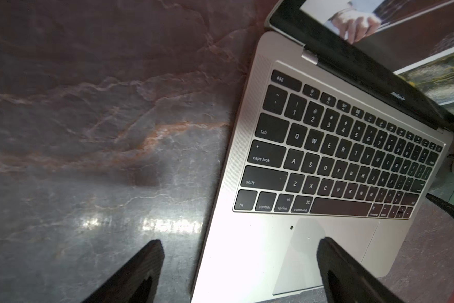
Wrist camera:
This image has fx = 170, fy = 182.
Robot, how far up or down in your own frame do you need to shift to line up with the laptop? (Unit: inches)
up by 0.9
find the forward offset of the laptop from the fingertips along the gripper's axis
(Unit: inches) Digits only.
3.3
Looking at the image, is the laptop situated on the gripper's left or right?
right
